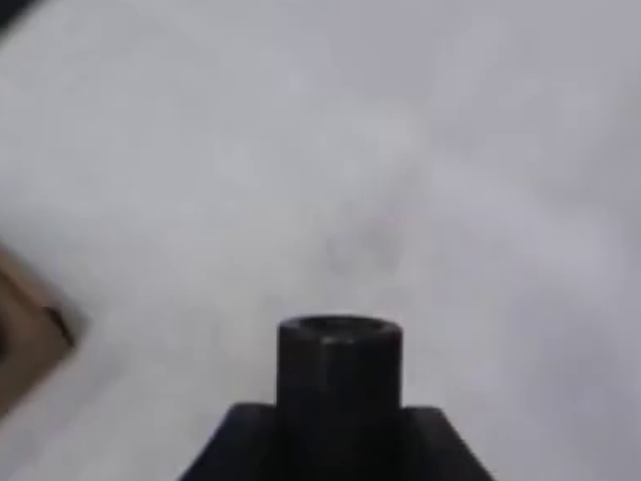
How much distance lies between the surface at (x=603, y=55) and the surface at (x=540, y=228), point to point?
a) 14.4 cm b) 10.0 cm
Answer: a
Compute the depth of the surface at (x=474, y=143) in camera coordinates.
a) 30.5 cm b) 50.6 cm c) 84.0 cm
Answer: b
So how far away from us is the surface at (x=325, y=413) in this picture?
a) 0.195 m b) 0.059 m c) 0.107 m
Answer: c
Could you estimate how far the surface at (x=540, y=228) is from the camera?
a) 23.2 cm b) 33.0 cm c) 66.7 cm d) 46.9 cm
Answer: d
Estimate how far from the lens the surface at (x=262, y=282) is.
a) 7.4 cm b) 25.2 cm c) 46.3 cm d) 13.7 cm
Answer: c
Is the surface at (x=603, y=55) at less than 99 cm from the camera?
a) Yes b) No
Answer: a
